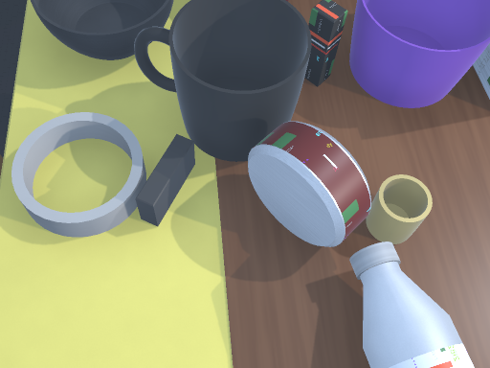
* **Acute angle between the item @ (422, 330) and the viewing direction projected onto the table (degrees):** 22
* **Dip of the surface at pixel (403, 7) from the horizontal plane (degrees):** 83
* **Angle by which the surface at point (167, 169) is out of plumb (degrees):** 89
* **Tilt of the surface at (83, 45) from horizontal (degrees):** 76
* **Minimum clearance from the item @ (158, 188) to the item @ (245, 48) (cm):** 0.9
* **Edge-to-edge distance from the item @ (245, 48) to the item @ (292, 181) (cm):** 0.6
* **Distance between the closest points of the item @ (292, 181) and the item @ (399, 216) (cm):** 1.0
